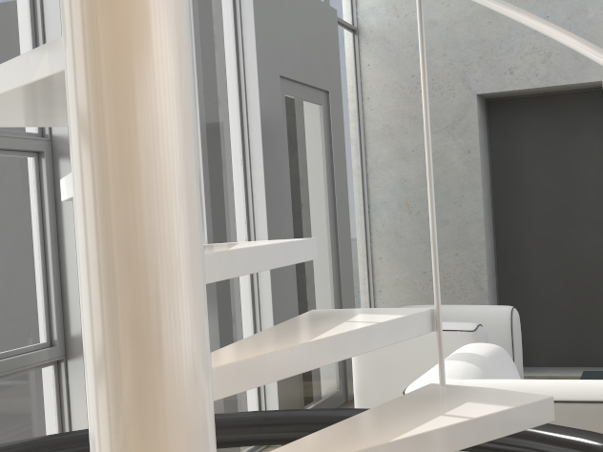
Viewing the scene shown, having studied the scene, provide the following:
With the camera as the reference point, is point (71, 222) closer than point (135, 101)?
No

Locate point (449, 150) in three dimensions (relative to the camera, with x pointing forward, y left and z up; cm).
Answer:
(630, -111, 57)

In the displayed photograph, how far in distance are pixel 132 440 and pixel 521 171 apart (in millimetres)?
5552

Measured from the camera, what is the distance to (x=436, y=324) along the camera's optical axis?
2.17 meters

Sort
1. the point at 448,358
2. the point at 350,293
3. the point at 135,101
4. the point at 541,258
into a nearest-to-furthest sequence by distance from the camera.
the point at 135,101, the point at 448,358, the point at 350,293, the point at 541,258

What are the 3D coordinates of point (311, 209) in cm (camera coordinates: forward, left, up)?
(537, -7, 11)

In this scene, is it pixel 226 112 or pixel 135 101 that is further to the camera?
pixel 226 112

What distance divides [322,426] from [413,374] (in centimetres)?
177

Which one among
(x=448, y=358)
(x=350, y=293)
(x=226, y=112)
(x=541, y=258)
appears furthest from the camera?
(x=541, y=258)

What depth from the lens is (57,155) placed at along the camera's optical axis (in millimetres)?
3200

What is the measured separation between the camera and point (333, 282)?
18.5ft

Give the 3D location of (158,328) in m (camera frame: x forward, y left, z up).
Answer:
(1.30, 0.22, -0.16)

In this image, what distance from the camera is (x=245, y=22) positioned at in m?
4.70

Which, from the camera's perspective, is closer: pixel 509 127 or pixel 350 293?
pixel 350 293

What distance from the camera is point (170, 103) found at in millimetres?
1325

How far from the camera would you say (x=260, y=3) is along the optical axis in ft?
15.7

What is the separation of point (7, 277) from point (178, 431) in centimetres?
189

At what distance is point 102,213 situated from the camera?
1.30 metres

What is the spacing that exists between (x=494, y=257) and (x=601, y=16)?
196 cm

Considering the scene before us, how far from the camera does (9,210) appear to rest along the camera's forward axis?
3037mm

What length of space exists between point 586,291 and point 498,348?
10.6 ft

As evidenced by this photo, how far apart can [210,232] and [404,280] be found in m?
2.70

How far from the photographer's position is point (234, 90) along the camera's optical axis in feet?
15.3
